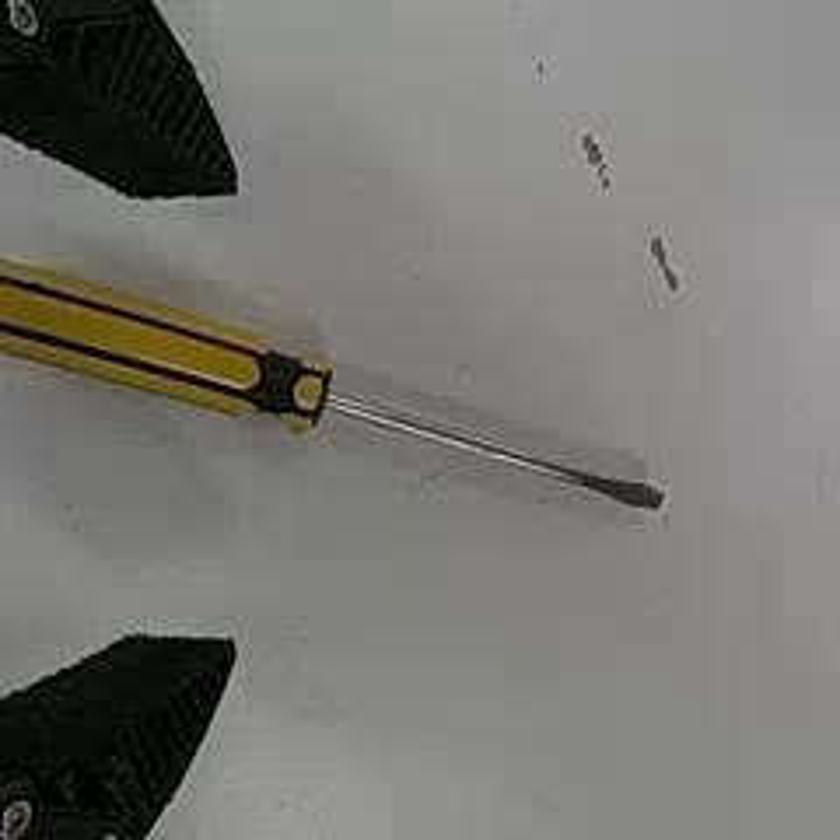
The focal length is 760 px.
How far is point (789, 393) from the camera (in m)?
0.24
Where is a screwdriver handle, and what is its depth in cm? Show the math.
Position in the image: (40, 316)
Opposite edges: (137, 385), (159, 304)
Apparent span = √((159 − 137)² + (385 − 304)²) = 84 px
Real span ≈ 1.9 cm
Depth = focal length × real span ÷ apparent span = 760 × 1.9 ÷ 84 = 17.2 cm
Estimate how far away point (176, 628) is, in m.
0.19
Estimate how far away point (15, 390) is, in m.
0.18
